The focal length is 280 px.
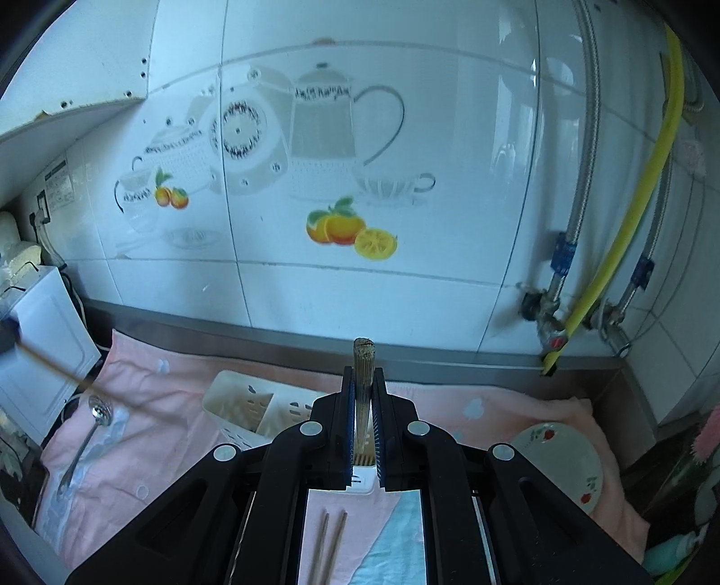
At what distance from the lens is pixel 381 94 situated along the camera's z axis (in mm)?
202

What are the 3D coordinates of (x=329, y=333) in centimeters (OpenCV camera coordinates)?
(-4.1, 3.7, 37.8)

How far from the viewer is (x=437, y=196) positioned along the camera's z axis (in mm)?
255

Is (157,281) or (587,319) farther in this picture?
(157,281)

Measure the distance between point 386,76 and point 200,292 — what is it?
1.221ft

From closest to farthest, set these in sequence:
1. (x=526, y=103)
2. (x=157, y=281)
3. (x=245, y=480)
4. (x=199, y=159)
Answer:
(x=245, y=480), (x=526, y=103), (x=199, y=159), (x=157, y=281)

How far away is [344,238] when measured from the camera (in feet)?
0.969

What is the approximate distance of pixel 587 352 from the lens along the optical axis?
0.334 m

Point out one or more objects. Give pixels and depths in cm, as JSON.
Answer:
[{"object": "towel", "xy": [147, 451], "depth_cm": 29.8}, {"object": "white utensil holder", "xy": [243, 411], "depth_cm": 29.4}]

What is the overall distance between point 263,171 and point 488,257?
26.4cm

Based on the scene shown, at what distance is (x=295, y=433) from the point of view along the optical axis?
76 mm

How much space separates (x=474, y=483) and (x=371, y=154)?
26.6 centimetres

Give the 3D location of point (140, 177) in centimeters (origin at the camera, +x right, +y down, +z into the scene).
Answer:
(-30.5, -17.9, 26.4)

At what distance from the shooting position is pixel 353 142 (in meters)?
0.234

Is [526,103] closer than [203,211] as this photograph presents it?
Yes

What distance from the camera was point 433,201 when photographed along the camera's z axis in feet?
0.848

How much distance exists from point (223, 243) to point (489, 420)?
1.498 ft

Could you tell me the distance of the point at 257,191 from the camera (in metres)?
0.273
